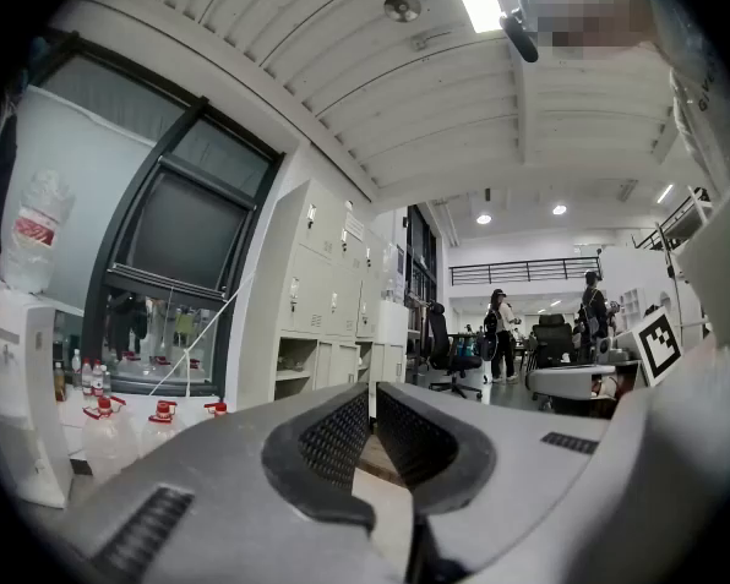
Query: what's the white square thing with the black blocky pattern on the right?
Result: it's a printed fiducial marker, the kind used for tracking.
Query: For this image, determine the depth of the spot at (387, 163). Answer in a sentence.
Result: It's about 1.97 m away.
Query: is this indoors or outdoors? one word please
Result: indoors
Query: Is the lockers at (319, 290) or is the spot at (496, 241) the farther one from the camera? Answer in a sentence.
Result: It would be the spot at (496, 241).
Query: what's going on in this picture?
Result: a gripper with two dark textured pads is in the foreground of a white room with cabinets, a window, office chairs and a couple of people standing in the back.
